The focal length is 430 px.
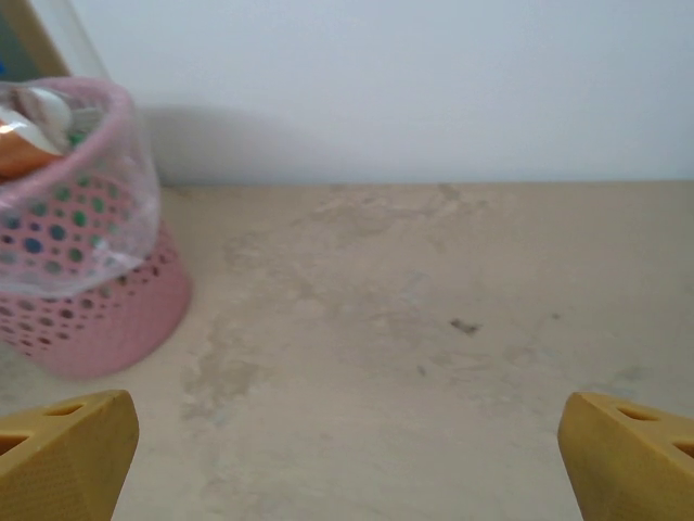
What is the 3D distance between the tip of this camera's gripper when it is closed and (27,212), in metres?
0.32

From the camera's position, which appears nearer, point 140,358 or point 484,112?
point 140,358

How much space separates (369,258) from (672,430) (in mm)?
501

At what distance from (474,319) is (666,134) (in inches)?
14.69

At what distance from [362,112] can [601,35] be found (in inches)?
12.00

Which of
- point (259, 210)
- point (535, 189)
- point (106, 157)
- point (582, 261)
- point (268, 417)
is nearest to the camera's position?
point (106, 157)

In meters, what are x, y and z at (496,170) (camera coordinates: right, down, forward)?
(0.230, -0.132, 0.647)

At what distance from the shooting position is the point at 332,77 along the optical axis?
1.938ft

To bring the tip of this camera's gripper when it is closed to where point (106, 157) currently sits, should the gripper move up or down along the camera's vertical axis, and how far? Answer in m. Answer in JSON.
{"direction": "up", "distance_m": 0.116}

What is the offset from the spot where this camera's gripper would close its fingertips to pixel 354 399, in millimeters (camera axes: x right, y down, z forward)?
(9, 111, 340)

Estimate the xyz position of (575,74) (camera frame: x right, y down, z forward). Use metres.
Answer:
(0.288, -0.229, 0.529)

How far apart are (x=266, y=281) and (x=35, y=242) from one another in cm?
27.7

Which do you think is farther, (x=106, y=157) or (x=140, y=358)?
(x=140, y=358)

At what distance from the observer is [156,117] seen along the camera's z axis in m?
0.69

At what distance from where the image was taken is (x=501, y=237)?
56.7 centimetres

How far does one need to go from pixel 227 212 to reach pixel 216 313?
0.678 feet

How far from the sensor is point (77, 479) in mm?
76

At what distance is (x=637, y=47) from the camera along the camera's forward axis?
0.50m

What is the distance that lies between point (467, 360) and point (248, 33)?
49.8 cm

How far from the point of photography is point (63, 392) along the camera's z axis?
19.07 inches

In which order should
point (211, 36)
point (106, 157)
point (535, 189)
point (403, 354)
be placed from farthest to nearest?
point (535, 189) → point (211, 36) → point (403, 354) → point (106, 157)

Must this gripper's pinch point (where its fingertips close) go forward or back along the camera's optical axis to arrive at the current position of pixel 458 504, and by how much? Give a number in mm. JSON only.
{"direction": "forward", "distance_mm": 262}

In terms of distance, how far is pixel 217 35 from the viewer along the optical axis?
577 millimetres

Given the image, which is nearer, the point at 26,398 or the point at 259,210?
the point at 26,398

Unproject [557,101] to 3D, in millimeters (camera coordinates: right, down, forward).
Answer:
(280, -205, 557)

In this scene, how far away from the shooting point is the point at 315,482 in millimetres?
383

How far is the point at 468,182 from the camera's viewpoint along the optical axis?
657 mm
